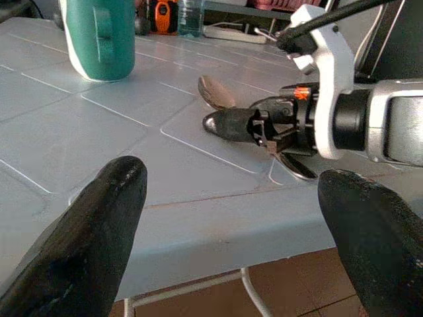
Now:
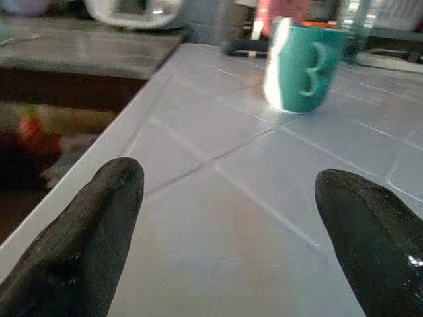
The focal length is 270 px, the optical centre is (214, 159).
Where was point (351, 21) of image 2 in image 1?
out of view
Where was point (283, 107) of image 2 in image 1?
[89, 77]
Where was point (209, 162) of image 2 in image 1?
out of view
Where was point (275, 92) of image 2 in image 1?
[78, 62]
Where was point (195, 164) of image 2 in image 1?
out of view
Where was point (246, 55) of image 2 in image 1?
hidden
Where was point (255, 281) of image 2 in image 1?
out of view
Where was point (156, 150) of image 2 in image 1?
out of view
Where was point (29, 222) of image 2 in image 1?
out of view
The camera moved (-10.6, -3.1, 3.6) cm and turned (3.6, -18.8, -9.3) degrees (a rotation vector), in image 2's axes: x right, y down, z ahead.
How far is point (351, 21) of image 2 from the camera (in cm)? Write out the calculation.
Match in image 1: out of view, so can't triangulate
Depth ≈ 63.1 cm
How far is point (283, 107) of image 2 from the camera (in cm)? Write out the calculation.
Match in image 1: (89, 77)
Lens distortion: small
Corrected for the turn = (89, 77) rotated by (-3.6, 18.8, 9.3) degrees = (198, 91)
Disparity in x = 198 - 283 = -85 px
Pixels from centre = 198 - 214 = -16 px
Depth = (focal length · move right - pixels from centre · move ahead) / disparity = (270 · (-10.6) - (-16) · 3.6) / (-85) = (-2862 - (-57.6)) / (-85) = -2804.4 / (-85) = 33.0 cm
